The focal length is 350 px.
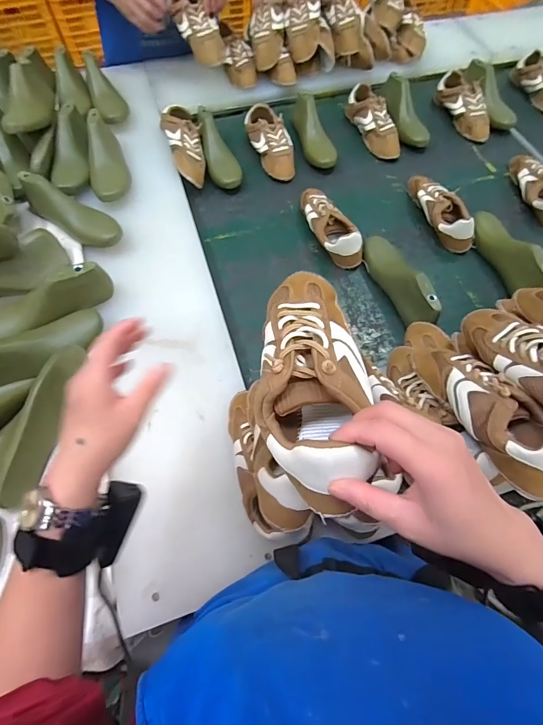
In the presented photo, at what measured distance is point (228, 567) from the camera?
49.0 cm

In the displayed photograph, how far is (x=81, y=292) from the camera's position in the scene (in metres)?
0.61

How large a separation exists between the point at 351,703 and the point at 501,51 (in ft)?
5.22

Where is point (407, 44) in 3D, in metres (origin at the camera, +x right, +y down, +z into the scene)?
(0.389, -0.908, 1.014)

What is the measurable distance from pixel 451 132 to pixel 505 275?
0.53 meters

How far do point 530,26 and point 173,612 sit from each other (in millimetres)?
1684

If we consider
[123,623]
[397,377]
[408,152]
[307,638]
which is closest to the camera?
[307,638]

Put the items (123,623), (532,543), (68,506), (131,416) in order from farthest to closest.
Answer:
(123,623)
(131,416)
(68,506)
(532,543)

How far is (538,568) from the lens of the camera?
0.709 ft

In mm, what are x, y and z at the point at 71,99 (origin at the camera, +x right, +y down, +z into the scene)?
(-486, -640, 864)

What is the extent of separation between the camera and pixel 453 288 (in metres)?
0.76

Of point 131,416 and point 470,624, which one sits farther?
point 131,416

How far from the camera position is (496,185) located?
0.89 meters

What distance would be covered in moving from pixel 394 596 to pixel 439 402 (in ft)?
0.96

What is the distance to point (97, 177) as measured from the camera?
2.458ft

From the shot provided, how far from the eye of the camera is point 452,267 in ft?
2.53

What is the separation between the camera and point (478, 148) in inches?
37.33

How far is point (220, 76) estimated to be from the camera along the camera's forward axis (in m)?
0.99

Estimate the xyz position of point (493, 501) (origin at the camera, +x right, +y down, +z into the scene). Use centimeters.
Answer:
(14.0, 8.7, 22.3)

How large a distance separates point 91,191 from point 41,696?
0.84 metres

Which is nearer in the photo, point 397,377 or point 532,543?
point 532,543

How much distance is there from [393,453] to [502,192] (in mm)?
953

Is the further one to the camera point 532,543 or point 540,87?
point 540,87
